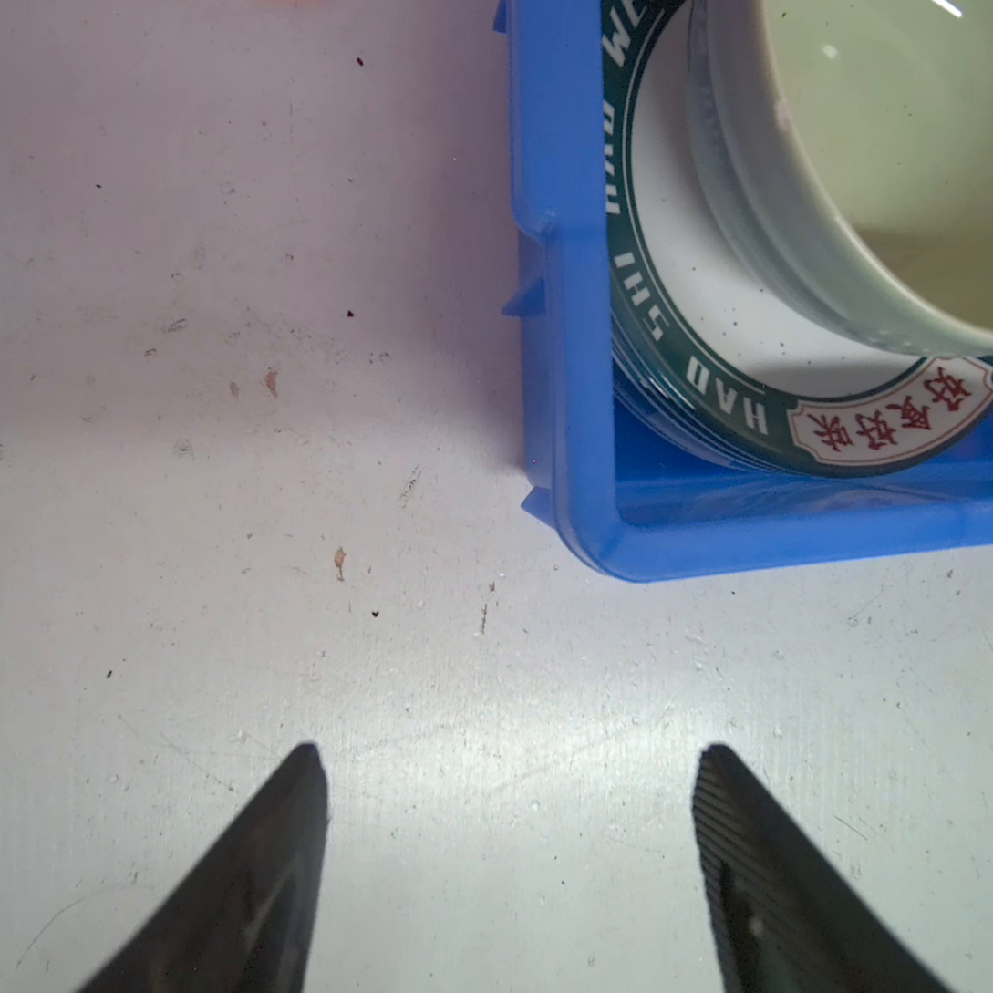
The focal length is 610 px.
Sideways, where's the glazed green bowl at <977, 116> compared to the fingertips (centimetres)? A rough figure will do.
Right 16 cm

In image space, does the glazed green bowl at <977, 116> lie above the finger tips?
Yes

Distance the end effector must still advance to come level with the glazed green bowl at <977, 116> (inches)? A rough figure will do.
About 7 in

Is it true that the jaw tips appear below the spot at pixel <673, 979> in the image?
No

